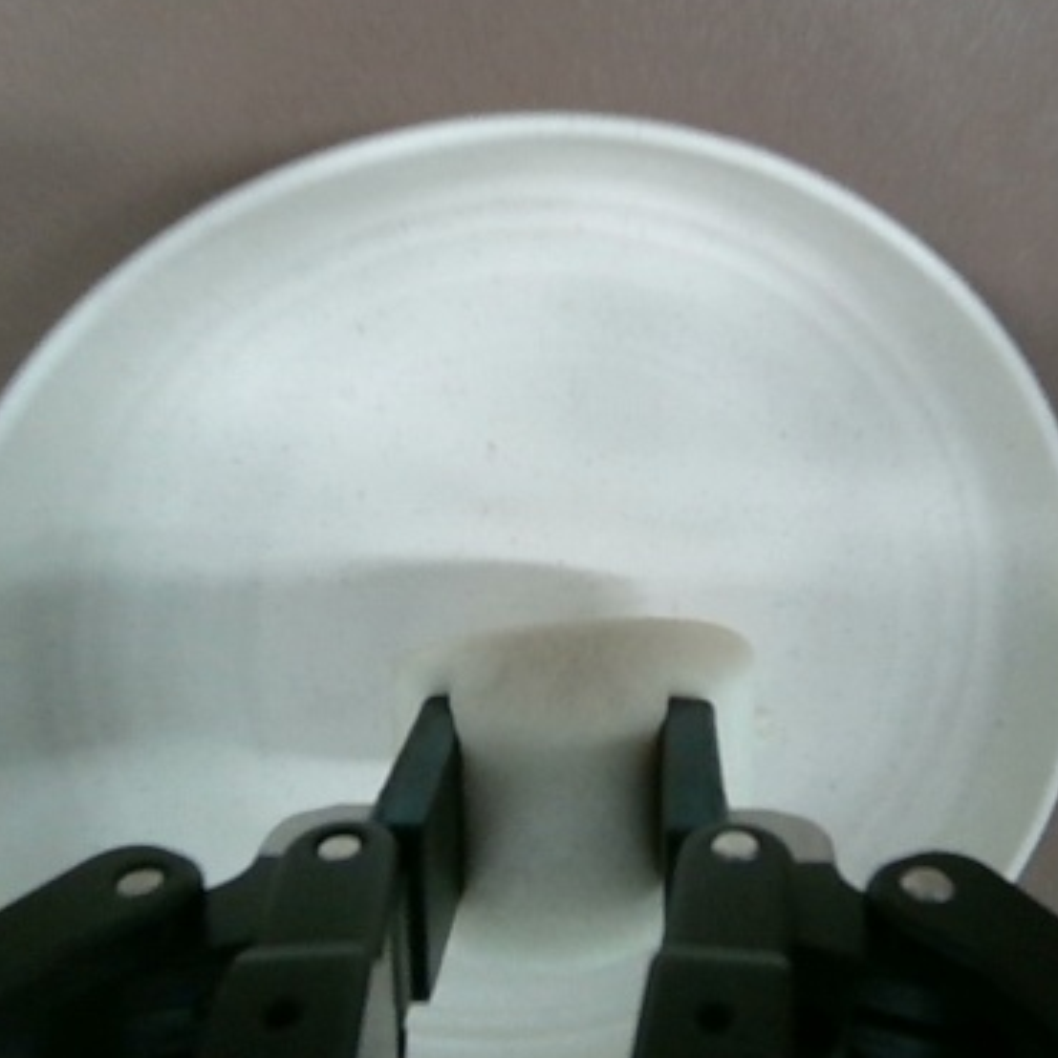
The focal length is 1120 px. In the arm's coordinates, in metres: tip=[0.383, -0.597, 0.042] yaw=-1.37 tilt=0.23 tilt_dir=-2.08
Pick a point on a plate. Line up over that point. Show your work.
Plate: pixel (511, 377)
Going straight down, the gripper lands at: (564, 808)
Error right in the image ≈ -0.003 m
Error up in the image ≈ 0.058 m
Image right, in the arm's axes = (cos(yaw), sin(yaw)) = (cos(-1.37), sin(-1.37)) = (0.199, -0.980)
Image up, in the arm's axes = (-sin(yaw), cos(yaw)) = (0.980, 0.199)
Move = error right × image right + error up × image up = -0.003 × (0.199, -0.980) + 0.058 × (0.980, 0.199) = (0.056, 0.014) m
New position = tip + move = (0.383, -0.597) + (0.056, 0.014) = (0.439, -0.583) m
Distance to move = √(0.056² + 0.014²) = 0.058 m
Lined up already (within 0.02 m)? 0.058 ≥ 0.02, so no
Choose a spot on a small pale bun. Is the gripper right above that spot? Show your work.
Small pale bun: pixel (563, 755)
Going straight down, the gripper lands at: (564, 808)
Error right in the image ≈ -0.001 m
Error up in the image ≈ 0.015 m
Image right, in the arm's axes = (cos(yaw), sin(yaw)) = (cos(-1.37), sin(-1.37)) = (0.199, -0.980)
Image up, in the arm's axes = (-sin(yaw), cos(yaw)) = (0.980, 0.199)
Move = error right × image right + error up × image up = -0.001 × (0.199, -0.980) + 0.015 × (0.980, 0.199) = (0.015, 0.004) m
New position = tip + move = (0.383, -0.597) + (0.015, 0.004) = (0.398, -0.593) m
Distance to move = √(0.015² + 0.004²) = 0.016 m
Lined up (within 0.02 m)? 0.016 < 0.02, so yes
